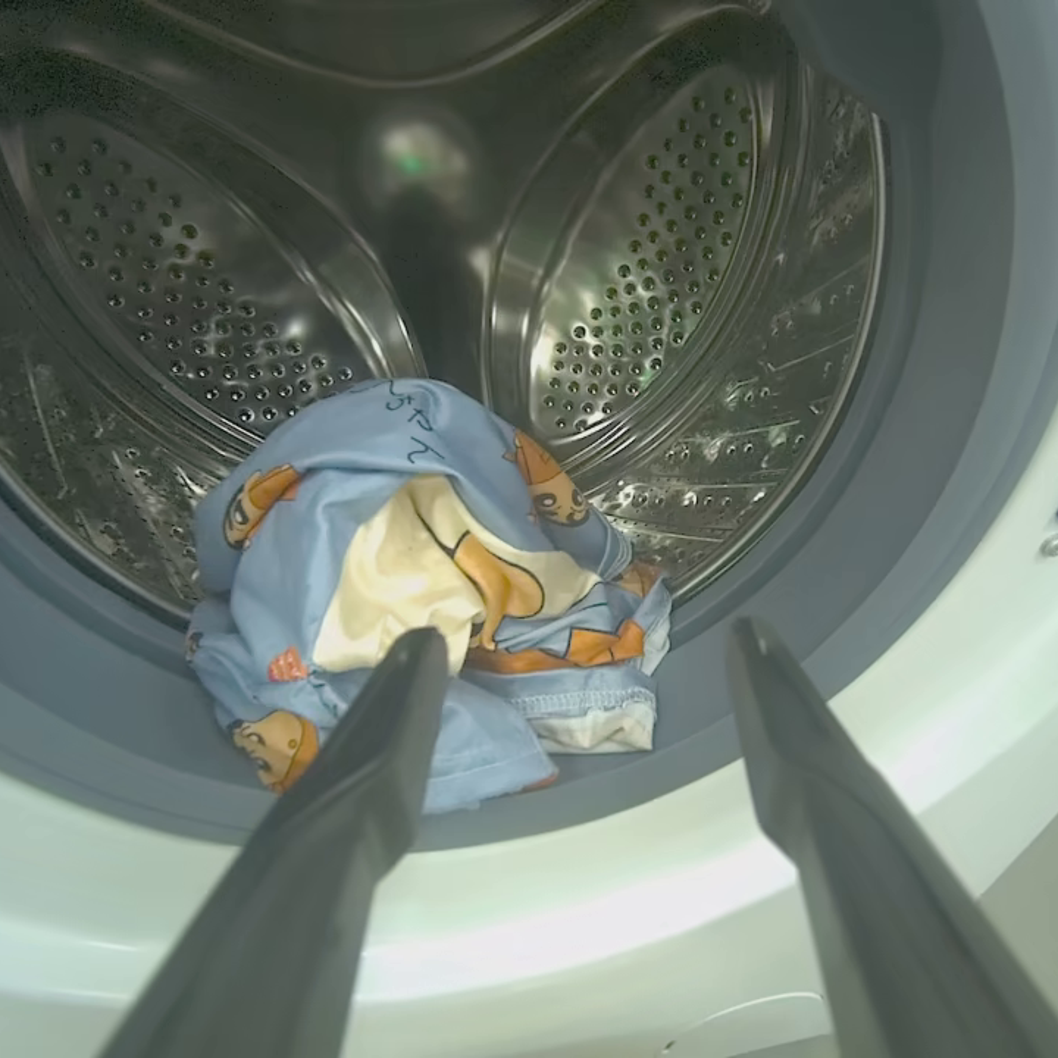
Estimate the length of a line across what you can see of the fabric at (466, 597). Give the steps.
Physical span ≈ 18.3 cm
Endpoints: (202, 582), (668, 610)
Span in pixels = √((668 − 202)² + (610 − 582)²) = 467 px
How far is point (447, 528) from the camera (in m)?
0.239
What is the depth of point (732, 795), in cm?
30.1
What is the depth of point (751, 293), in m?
0.549
